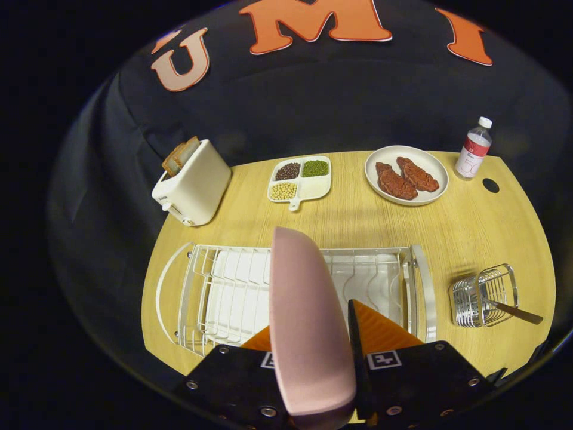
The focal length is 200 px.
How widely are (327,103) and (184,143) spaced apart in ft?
1.295

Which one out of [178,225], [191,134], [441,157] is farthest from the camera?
[191,134]

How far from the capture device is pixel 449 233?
0.273m

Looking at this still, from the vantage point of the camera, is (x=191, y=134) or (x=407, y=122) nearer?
(x=407, y=122)

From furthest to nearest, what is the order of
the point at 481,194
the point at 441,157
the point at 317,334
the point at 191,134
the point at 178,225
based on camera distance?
the point at 191,134, the point at 178,225, the point at 441,157, the point at 481,194, the point at 317,334

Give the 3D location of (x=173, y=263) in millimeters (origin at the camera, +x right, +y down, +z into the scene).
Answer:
(-322, 142, 464)

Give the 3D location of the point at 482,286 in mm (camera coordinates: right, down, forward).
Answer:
(308, 135, 173)

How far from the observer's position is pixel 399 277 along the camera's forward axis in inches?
10.22

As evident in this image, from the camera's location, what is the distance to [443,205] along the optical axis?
310 millimetres

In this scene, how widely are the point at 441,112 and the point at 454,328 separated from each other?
588 mm

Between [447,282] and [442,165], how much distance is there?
305 millimetres

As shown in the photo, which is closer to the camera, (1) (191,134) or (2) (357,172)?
(2) (357,172)

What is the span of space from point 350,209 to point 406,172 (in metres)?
0.168

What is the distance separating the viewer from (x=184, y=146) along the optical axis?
423mm

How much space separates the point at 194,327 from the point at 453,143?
0.899m

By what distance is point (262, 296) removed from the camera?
1.063 ft

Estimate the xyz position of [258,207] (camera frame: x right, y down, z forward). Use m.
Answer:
(-0.069, -0.021, 0.468)

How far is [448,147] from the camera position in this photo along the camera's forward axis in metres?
0.413

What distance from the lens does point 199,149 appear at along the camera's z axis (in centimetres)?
44.7

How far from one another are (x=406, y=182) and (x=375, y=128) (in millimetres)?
231

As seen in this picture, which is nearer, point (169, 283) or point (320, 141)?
point (169, 283)

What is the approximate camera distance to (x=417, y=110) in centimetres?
36.2

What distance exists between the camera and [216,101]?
0.488 metres
